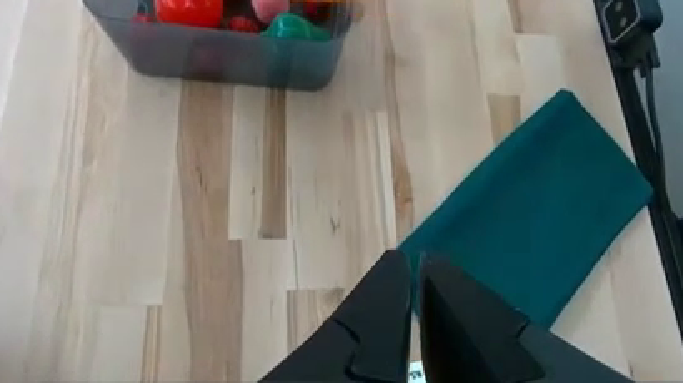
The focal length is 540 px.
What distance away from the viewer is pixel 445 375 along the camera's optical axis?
0.272ft

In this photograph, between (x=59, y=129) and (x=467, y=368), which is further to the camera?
(x=59, y=129)

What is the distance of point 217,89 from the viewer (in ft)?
1.525

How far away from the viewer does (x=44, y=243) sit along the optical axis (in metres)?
0.407

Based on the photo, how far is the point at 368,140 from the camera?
0.460 m

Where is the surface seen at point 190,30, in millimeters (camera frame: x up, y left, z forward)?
(117, 109, 397)

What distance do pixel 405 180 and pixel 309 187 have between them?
0.264 ft

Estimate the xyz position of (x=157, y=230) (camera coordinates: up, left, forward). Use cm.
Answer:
(-3.0, 13.9, 41.8)

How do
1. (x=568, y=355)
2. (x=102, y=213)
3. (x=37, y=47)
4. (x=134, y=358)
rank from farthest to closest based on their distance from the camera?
(x=37, y=47), (x=102, y=213), (x=134, y=358), (x=568, y=355)

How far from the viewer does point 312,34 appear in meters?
0.449

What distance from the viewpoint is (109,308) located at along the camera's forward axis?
1.294 ft

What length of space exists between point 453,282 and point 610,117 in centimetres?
47.3

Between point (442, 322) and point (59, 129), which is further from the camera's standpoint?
point (59, 129)

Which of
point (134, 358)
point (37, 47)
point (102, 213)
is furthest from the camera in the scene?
point (37, 47)

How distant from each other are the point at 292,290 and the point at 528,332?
350 mm

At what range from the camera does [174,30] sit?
39.8 cm

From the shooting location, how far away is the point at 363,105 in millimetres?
472

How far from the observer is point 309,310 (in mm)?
405

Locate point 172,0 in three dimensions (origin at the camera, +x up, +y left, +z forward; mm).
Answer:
(154, 136, 441)

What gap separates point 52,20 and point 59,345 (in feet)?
0.903

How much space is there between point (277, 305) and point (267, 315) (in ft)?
0.033

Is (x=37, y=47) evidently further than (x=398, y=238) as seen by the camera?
Yes

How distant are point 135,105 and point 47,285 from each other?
154 millimetres
